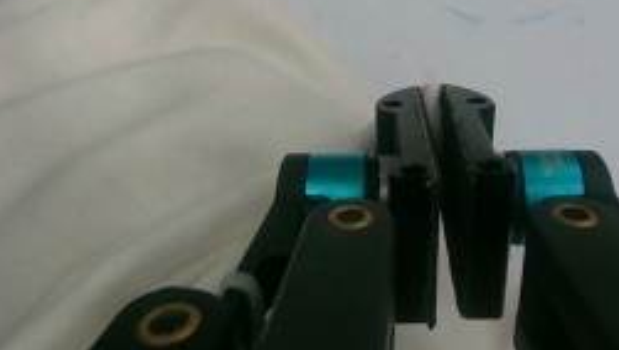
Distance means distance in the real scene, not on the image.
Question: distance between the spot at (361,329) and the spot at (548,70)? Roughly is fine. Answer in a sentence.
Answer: Between the spot at (361,329) and the spot at (548,70), the distance is 14cm.

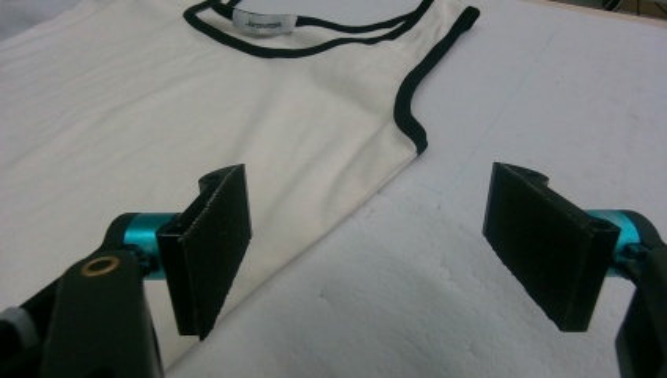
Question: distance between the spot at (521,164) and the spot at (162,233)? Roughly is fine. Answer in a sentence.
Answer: Between the spot at (521,164) and the spot at (162,233), the distance is 16cm.

